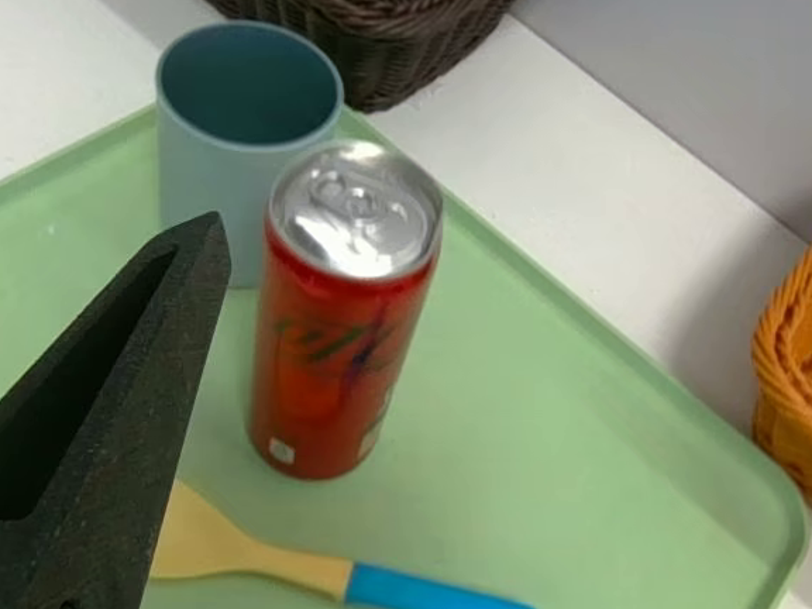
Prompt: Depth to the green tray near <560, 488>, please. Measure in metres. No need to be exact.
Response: 0.41 metres.

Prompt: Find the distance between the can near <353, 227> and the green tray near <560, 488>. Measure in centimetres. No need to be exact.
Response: 19 centimetres.

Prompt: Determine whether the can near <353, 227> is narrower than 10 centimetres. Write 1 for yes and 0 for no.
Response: 1

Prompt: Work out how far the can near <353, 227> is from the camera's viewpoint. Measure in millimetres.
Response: 281 millimetres.

